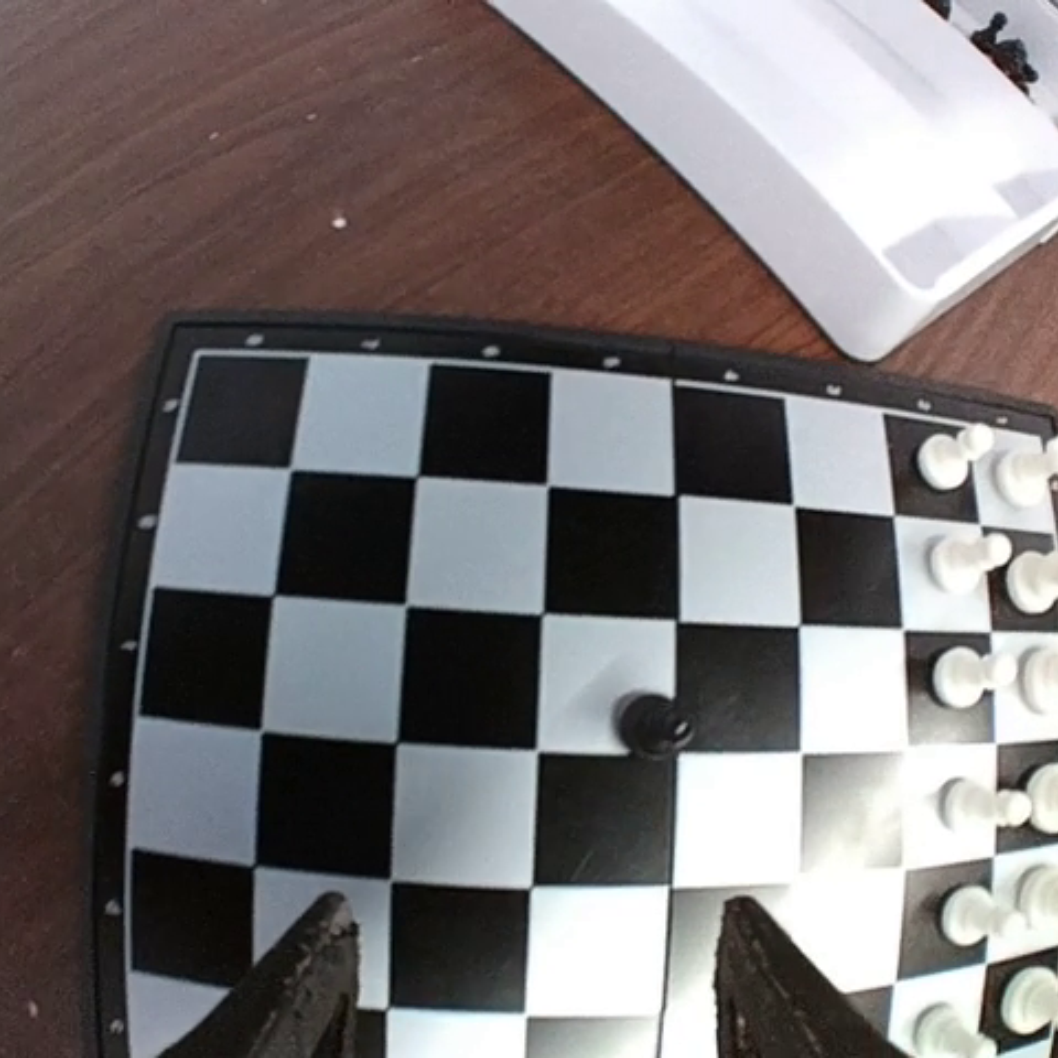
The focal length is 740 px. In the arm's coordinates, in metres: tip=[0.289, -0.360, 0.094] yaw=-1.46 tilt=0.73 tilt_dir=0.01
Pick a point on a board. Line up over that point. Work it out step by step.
Board: pixel (419, 541)
Where the gripper would land: (512, 872)
Gap right in the picture ≈ -0.023 m
Gap up in the picture ≈ 0.076 m
Picture right, in the arm's axes = (cos(yaw), sin(yaw)) = (cos(-1.46), sin(-1.46)) = (0.111, -0.994)
Picture up, in the arm's axes = (-sin(yaw), cos(yaw)) = (0.994, 0.111)
Move = gap right × picture right + gap up × picture up = -0.023 × (0.111, -0.994) + 0.076 × (0.994, 0.111) = (0.073, 0.031) m
New position = tip + move = (0.289, -0.360) + (0.073, 0.031) = (0.362, -0.329) m
Length of the move = √(0.073² + 0.031²) = 0.079 m
Lined up to begin with (within 0.02 m)? 0.079 ≥ 0.02, so no
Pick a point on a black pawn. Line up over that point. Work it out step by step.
Black pawn: pixel (655, 728)
Where the gripper would land: (512, 872)
Gap right in the picture ≈ 0.032 m
Gap up in the picture ≈ 0.033 m
Picture right, in the arm's axes = (cos(yaw), sin(yaw)) = (cos(-1.46), sin(-1.46)) = (0.111, -0.994)
Picture up, in the arm's axes = (-sin(yaw), cos(yaw)) = (0.994, 0.111)
Move = gap right × picture right + gap up × picture up = 0.032 × (0.111, -0.994) + 0.033 × (0.994, 0.111) = (0.036, -0.028) m
New position = tip + move = (0.289, -0.360) + (0.036, -0.028) = (0.325, -0.388) m
Length of the move = √(0.036² + (-0.028)²) = 0.046 m
Lined up to begin with (within 0.02 m)? 0.046 ≥ 0.02, so no
